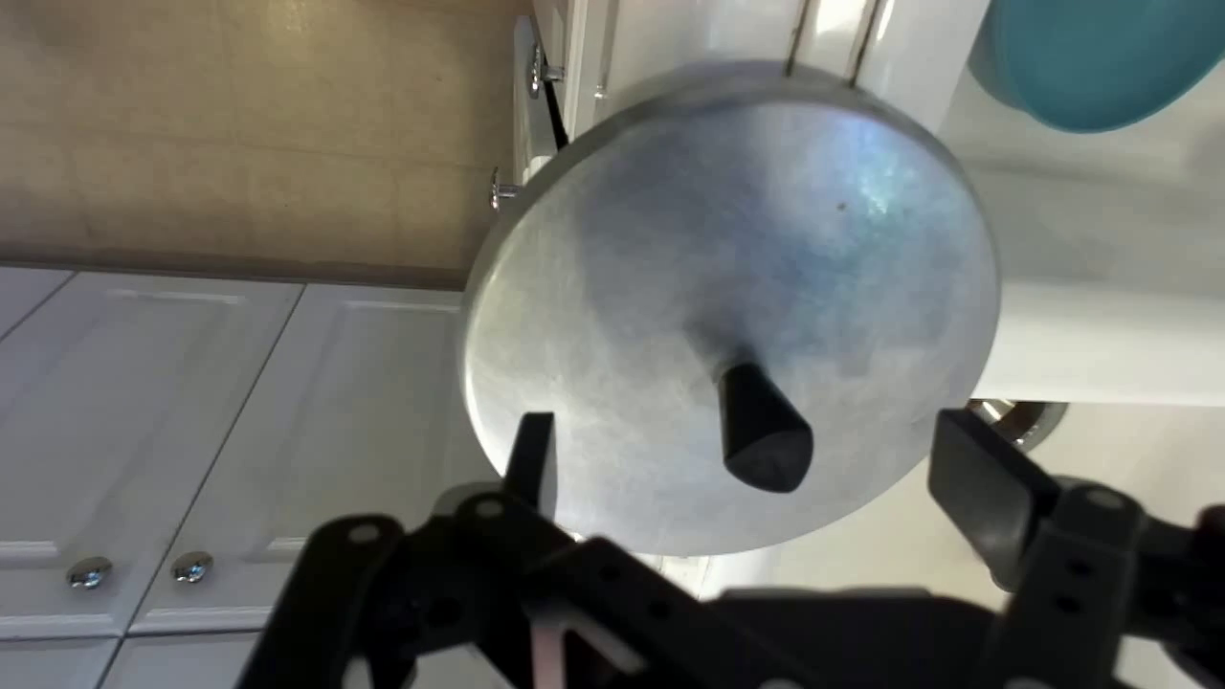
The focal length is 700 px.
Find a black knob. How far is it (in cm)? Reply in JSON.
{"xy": [766, 430], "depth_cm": 16.4}
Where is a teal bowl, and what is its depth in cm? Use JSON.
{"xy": [1110, 67], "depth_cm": 36.3}
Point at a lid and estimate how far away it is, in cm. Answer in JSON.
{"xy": [651, 277], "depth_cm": 17.1}
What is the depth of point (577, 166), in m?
0.16
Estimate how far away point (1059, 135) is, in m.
0.39
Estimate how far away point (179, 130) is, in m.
1.06
